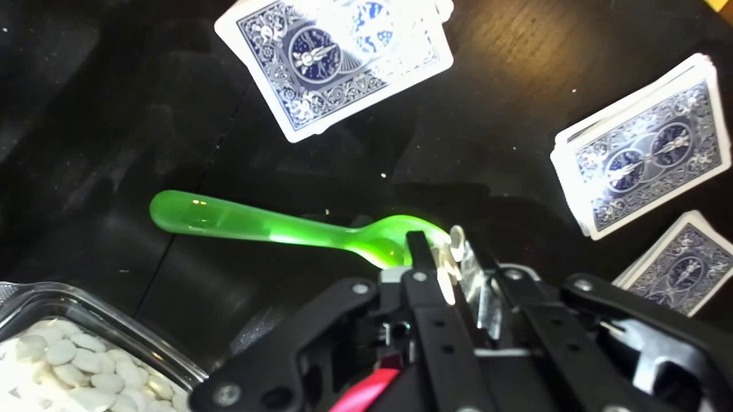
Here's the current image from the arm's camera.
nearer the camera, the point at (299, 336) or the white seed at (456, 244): The point at (299, 336).
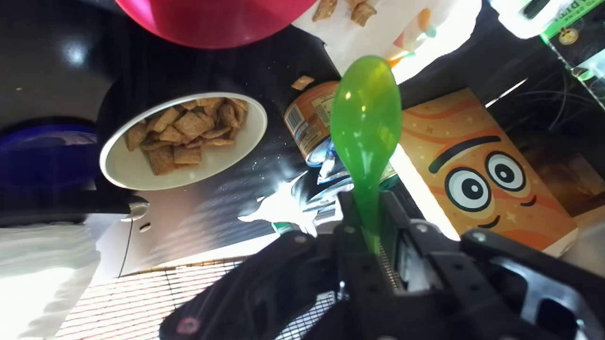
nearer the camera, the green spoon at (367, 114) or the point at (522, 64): The green spoon at (367, 114).
